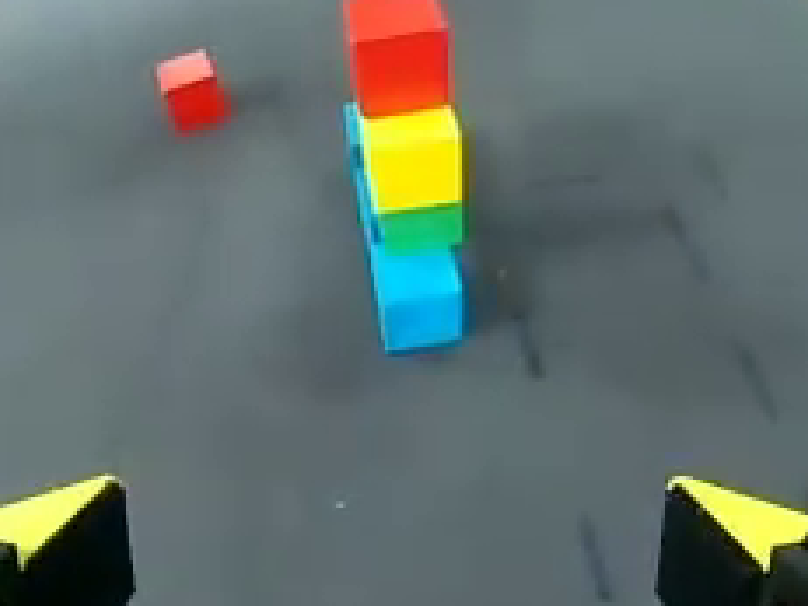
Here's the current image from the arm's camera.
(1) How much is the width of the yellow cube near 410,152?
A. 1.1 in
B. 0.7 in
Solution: A
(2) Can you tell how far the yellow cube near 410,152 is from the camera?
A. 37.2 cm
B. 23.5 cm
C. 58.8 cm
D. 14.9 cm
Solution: B
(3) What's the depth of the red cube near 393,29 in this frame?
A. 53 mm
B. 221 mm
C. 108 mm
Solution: B
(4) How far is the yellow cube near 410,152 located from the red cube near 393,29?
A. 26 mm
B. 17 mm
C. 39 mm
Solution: C
